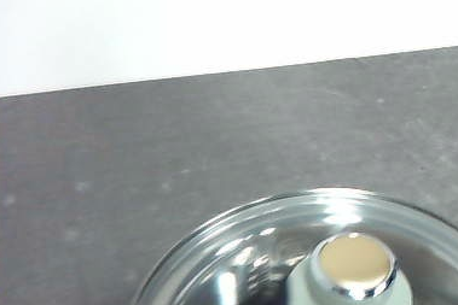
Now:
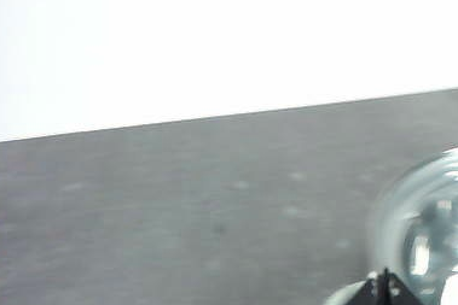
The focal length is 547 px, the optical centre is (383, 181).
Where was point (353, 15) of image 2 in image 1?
out of view
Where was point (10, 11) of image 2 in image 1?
out of view
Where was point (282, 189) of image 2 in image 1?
[63, 204]
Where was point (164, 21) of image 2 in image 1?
out of view
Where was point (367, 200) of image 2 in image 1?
[167, 217]
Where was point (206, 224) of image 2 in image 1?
out of view
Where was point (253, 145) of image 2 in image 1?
[30, 141]
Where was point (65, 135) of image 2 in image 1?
out of view
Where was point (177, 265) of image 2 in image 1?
out of view
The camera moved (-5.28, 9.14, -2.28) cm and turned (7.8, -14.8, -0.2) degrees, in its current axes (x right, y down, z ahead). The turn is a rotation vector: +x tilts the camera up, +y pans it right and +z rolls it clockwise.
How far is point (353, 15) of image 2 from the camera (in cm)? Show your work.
Match in image 1: out of view, so can't triangulate
Depth by eye ≈ 78.0 cm
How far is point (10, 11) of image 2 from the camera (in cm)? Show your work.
Match in image 1: out of view, so can't triangulate
Depth by eye ≈ 65.0 cm
